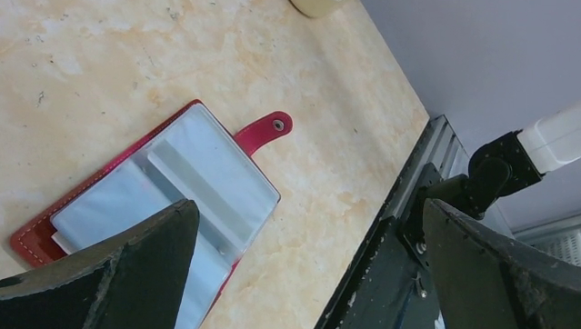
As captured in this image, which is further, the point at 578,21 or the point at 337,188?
the point at 578,21

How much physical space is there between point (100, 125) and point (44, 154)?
0.04 metres

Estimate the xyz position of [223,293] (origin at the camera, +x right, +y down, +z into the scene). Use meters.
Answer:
(-0.043, 0.083, 0.257)

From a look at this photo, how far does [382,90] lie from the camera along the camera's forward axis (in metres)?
0.59

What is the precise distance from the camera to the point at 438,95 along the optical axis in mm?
762

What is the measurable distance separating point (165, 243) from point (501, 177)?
0.41 meters

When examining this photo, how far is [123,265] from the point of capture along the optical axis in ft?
0.30

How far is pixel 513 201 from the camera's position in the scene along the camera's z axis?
2.550ft

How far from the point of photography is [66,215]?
193 mm

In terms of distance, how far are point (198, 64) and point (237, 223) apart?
139 mm

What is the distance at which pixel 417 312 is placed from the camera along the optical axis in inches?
15.93

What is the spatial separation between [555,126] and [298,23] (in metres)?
0.31

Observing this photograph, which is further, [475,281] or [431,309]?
[431,309]

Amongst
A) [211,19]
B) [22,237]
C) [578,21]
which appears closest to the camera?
[22,237]

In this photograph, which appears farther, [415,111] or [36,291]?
[415,111]

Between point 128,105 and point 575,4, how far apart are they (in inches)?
27.52

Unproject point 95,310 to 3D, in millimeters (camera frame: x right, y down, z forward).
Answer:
(-39, 29, 81)

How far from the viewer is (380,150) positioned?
50.7 cm

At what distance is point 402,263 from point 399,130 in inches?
8.82

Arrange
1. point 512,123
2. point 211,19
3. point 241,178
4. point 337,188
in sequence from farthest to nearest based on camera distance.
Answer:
1. point 512,123
2. point 337,188
3. point 211,19
4. point 241,178

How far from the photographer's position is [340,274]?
35.0cm

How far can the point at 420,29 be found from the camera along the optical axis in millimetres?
727

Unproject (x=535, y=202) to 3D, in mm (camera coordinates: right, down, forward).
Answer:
(489, 75, 756)
